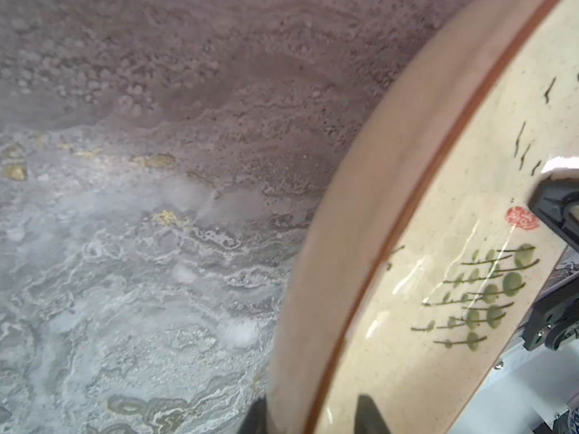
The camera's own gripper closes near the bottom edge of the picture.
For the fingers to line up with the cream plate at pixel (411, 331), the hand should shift 43 millimeters right.
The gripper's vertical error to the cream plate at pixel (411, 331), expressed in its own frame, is 32 millimeters down.
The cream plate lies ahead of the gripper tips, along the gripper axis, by 59 millimeters.
